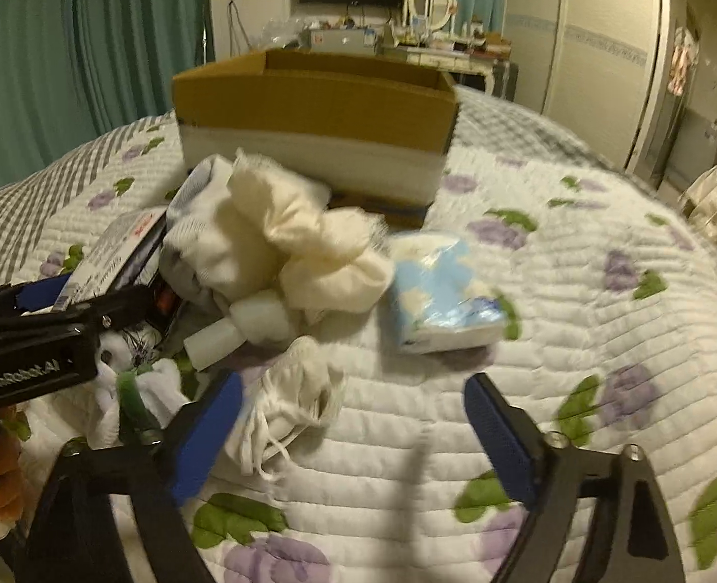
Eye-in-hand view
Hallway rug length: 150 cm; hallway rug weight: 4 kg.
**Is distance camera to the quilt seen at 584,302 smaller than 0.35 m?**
yes

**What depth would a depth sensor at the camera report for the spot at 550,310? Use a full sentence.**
The estimated depth of the spot at 550,310 from the camera is 0.170 m.

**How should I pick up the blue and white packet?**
Gently, by its sides.

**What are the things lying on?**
They are on a white quilted bed cover with purple flowers and green leaves.

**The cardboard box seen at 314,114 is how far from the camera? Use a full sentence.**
The distance between the camera and the cardboard box seen at 314,114 comes out to 0.182 m.

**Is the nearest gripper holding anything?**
No, its blue-padded jaws are open and empty.

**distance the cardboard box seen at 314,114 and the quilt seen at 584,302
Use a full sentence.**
The straight-line distance between the cardboard box seen at 314,114 and the quilt seen at 584,302 is 0.222 m.

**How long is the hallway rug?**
The hallway rug is 150 cm long.

